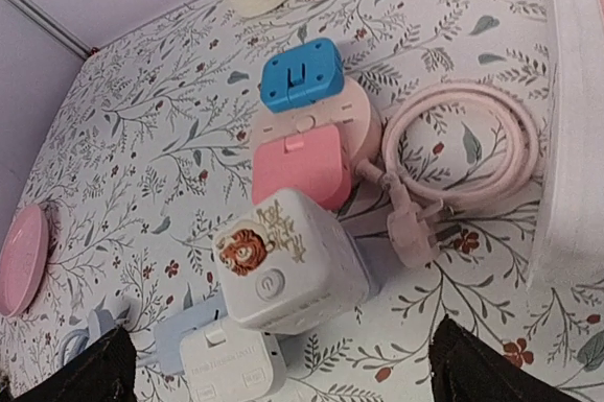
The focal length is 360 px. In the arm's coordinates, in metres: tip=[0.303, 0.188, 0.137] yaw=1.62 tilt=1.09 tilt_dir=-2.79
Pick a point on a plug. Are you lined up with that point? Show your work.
Plug: at (303, 75)
Going straight down, the gripper lands at: (387, 353)
Gap right in the image ≈ -0.021 m
Gap up in the image ≈ 0.196 m
Image right, in the arm's axes = (cos(yaw), sin(yaw)) = (cos(1.62), sin(1.62)) = (-0.049, 0.999)
Image up, in the arm's axes = (-sin(yaw), cos(yaw)) = (-0.999, -0.049)
Move = gap right * image right + gap up * image up = -0.021 * (-0.049, 0.999) + 0.196 * (-0.999, -0.049) = (-0.195, -0.031) m
Target = tip + move = (0.303, 0.188) + (-0.195, -0.031) = (0.108, 0.157) m
Length of the move = sqrt((-0.195)^2 + (-0.031)^2) = 0.197 m
Lined up (within 0.02 m)? 0.197 >= 0.02, so no
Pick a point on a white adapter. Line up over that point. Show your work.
White adapter: at (233, 363)
Going straight down, the gripper lands at: (387, 353)
Gap right in the image ≈ -0.080 m
Gap up in the image ≈ -0.002 m
Image right, in the arm's axes = (cos(yaw), sin(yaw)) = (cos(1.62), sin(1.62)) = (-0.049, 0.999)
Image up, in the arm's axes = (-sin(yaw), cos(yaw)) = (-0.999, -0.049)
Move = gap right * image right + gap up * image up = -0.080 * (-0.049, 0.999) + (-0.002) * (-0.999, -0.049) = (0.006, -0.080) m
Target = tip + move = (0.303, 0.188) + (0.006, -0.080) = (0.309, 0.108) m
Length of the move = sqrt(0.006^2 + (-0.080)^2) = 0.080 m
Lined up before the move (within 0.02 m)? 0.080 >= 0.02, so no
